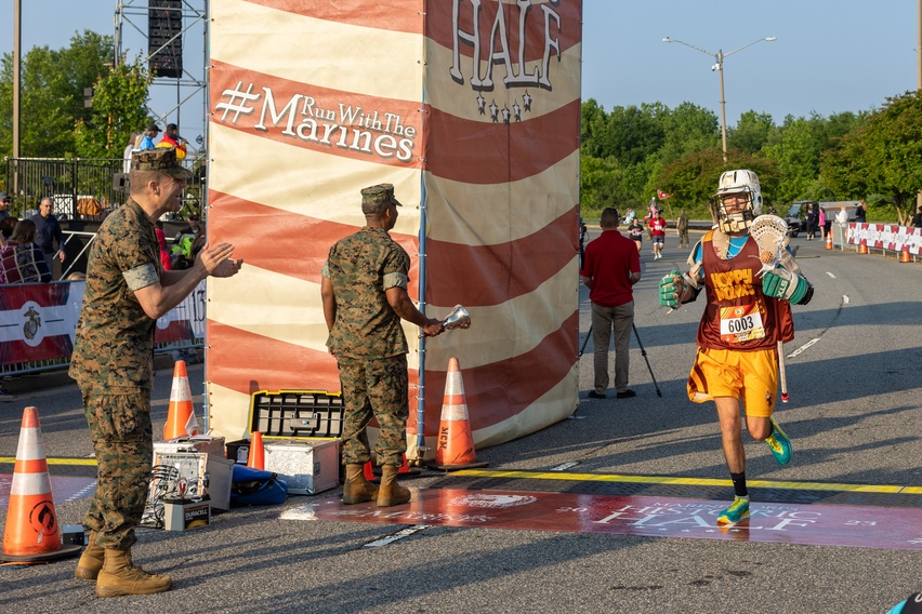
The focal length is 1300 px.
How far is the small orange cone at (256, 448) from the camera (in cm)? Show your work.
Edge pixels: (255, 430), (255, 468)
Actual size ≈ 27.2 cm
Size in pixels = 468 − 430 = 38 px
Distance = focal length × actual size ÷ size in pixels = 1300 × 27.2 ÷ 38 = 930.5 cm
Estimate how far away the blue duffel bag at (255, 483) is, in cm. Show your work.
Edge pixels: (231, 486), (287, 485)
Actual size ≈ 37.8 cm
Size in pixels = √((287 − 231)² + (486 − 485)²) = 56 px
Distance = focal length × actual size ÷ size in pixels = 1300 × 37.8 ÷ 56 = 877.5 cm
